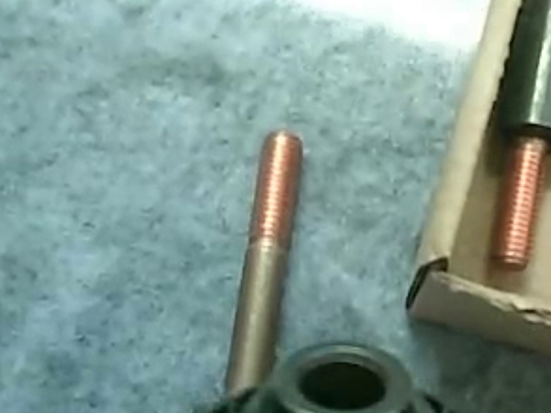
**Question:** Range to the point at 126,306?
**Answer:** 19.7 cm.

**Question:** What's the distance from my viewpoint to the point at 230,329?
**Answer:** 19.5 cm.

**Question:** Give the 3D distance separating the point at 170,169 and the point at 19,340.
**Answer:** 5.1 cm.

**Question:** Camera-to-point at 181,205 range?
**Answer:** 20.4 cm.

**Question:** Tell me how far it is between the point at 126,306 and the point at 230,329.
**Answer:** 2.4 cm.

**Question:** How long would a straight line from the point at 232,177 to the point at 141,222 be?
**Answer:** 2.3 cm.

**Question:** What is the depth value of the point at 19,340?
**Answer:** 19.6 cm.

